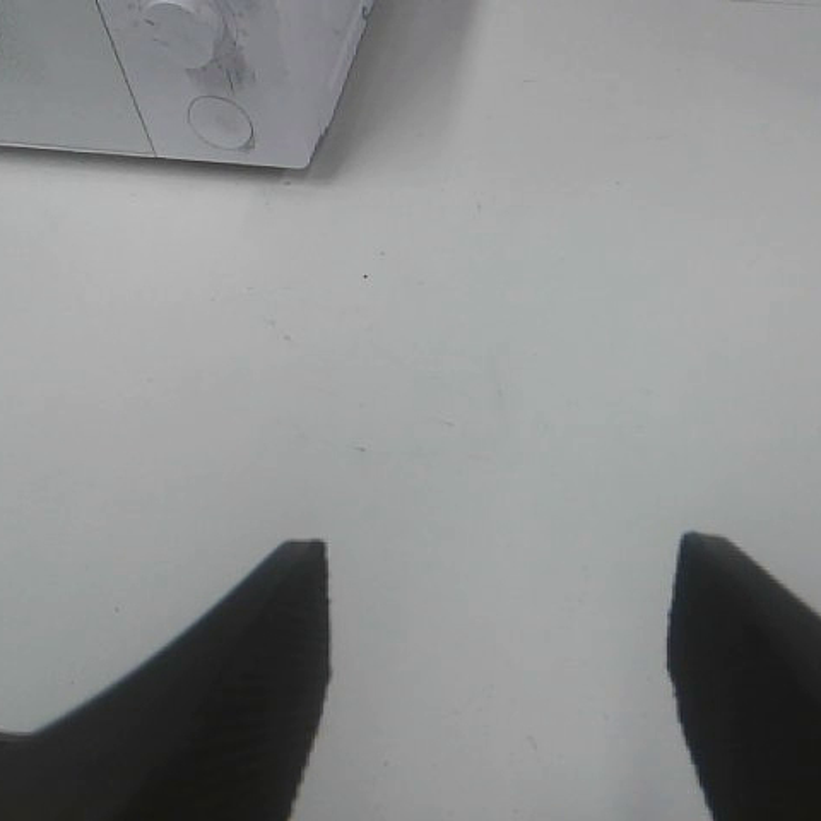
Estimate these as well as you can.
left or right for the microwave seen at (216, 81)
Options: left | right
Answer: left
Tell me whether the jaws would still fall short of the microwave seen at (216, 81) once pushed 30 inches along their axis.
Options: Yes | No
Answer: No
